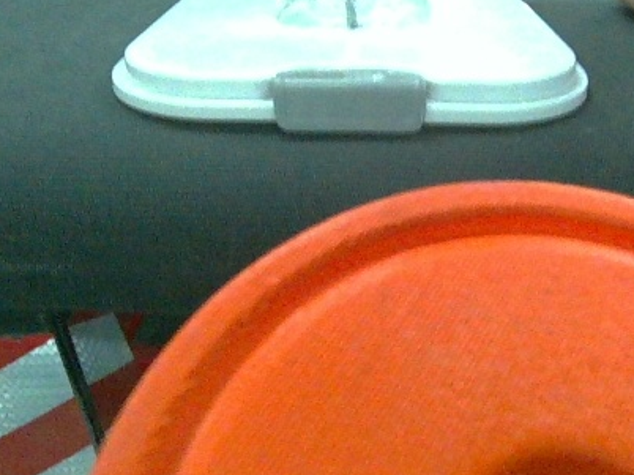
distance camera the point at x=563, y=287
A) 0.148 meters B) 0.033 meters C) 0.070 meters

C

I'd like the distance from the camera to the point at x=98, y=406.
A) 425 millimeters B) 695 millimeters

B

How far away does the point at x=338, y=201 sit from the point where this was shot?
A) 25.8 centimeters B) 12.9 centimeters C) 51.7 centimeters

A

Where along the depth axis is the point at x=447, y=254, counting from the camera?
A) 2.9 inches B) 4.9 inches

A

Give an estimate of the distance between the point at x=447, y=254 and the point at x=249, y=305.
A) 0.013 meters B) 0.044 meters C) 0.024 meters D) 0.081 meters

C

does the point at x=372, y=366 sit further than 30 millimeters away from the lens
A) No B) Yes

B

